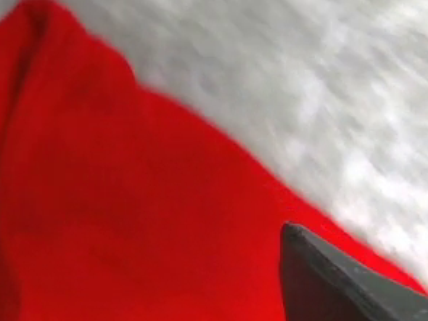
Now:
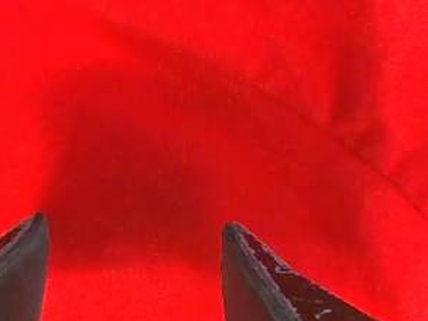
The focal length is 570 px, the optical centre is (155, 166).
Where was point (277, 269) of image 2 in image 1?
on the gripper
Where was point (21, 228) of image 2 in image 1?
on the gripper
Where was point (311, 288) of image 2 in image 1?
on the gripper
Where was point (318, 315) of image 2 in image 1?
on the gripper
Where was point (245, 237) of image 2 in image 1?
on the gripper
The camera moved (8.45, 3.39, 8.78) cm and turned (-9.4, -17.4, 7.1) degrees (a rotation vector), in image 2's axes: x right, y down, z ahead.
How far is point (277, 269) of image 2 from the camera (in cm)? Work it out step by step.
Same point in image 1: it moves with the camera, so can't triangulate
Depth ≈ 10.8 cm
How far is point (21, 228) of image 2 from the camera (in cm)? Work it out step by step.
Same point in image 1: it moves with the camera, so can't triangulate
Depth ≈ 13.6 cm
